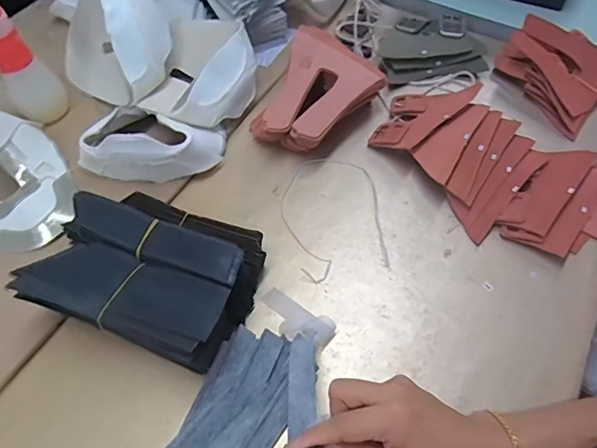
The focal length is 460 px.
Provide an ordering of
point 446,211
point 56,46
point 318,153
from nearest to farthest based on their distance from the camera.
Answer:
point 446,211 → point 318,153 → point 56,46

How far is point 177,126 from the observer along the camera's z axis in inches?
23.84

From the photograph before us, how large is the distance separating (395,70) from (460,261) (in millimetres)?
324

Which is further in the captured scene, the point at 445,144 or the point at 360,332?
the point at 445,144

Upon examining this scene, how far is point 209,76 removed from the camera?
62.5cm

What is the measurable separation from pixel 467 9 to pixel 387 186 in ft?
1.239

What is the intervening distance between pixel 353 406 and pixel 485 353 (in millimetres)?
215

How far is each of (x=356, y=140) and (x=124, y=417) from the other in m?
0.442

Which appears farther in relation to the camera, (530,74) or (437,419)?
(530,74)

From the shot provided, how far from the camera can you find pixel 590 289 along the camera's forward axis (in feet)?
1.618

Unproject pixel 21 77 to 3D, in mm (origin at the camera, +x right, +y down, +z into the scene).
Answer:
(-372, -198, 647)

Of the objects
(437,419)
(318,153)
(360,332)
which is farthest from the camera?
(318,153)

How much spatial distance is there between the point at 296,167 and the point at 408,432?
402 mm

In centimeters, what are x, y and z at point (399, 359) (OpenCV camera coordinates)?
(10.8, 14.4, 48.2)

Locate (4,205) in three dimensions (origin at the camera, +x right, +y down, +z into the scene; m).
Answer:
(-0.365, -0.023, 0.600)

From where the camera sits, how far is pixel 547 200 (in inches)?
21.40

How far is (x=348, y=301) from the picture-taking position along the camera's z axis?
0.522 metres

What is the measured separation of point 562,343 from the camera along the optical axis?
18.37 inches

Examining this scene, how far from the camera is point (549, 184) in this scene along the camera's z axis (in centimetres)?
55.7

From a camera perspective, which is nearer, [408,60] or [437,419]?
[437,419]

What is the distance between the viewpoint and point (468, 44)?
681 millimetres

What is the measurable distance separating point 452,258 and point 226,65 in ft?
1.293

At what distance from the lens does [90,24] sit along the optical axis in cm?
77.5
